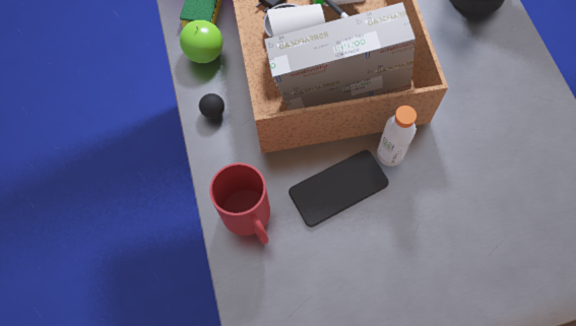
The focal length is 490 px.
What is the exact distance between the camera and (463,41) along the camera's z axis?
2.989ft

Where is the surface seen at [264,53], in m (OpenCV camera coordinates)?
(-0.042, -0.202, 0.905)

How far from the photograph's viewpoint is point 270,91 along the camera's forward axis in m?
0.873

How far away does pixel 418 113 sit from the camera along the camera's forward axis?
0.798 meters

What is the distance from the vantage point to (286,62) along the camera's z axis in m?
0.705

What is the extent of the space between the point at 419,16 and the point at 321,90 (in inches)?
8.19

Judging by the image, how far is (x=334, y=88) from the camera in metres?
0.772

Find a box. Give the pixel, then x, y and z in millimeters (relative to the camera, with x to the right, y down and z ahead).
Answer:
(344, 59), at (82, -149, 695)

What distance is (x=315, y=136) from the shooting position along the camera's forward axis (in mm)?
809

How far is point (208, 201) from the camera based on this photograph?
80.1 cm

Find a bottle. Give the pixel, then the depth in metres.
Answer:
(397, 136), 0.720 metres

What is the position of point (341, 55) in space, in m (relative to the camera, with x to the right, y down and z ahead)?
(0.077, -0.154, 0.691)

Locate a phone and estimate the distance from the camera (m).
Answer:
(337, 188), 0.794 m

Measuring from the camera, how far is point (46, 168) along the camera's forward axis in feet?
5.542

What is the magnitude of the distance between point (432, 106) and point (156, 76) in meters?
1.271
